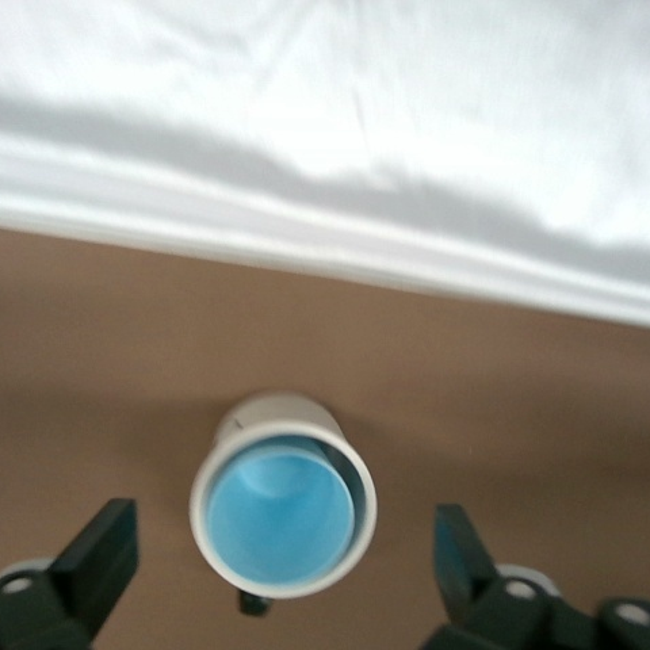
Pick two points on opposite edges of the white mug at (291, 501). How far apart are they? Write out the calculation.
Actual span ≈ 9.4 cm
Opposite edges: (204, 462), (371, 537)
Span in pixels = √((371 − 204)² + (537 − 462)²) = 183 px
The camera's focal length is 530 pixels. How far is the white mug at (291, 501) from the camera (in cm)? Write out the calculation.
Depth = focal length × actual span / span in pixels = 530 × 9.4 / 183 = 27.2 cm
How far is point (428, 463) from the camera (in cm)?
35.5
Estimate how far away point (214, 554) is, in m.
0.251
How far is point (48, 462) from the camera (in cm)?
33.0
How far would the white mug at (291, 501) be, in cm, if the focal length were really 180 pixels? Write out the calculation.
Depth = focal length × actual span / span in pixels = 180 × 9.4 / 183 = 9.2 cm
